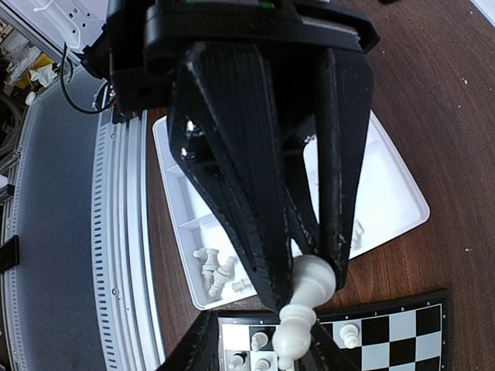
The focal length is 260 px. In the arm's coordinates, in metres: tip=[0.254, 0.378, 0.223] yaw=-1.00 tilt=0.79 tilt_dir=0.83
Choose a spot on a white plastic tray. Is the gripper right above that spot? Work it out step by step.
White plastic tray: at (390, 204)
Where the gripper would land: (301, 289)
Error right in the picture: about 0.112 m
Error up in the picture: about 0.088 m
Picture right, in the arm's axes = (cos(yaw), sin(yaw)) = (cos(-1.00), sin(-1.00)) = (0.540, -0.841)
Picture up, in the arm's axes = (-sin(yaw), cos(yaw)) = (0.841, 0.540)
Move = error right * picture right + error up * picture up = 0.112 * (0.540, -0.841) + 0.088 * (0.841, 0.540) = (0.134, -0.047) m
New position = tip + move = (0.254, 0.378) + (0.134, -0.047) = (0.388, 0.331) m
Distance to move = sqrt(0.134^2 + (-0.047)^2) = 0.142 m
Lined up (within 0.02 m)? 0.142 >= 0.02, so no
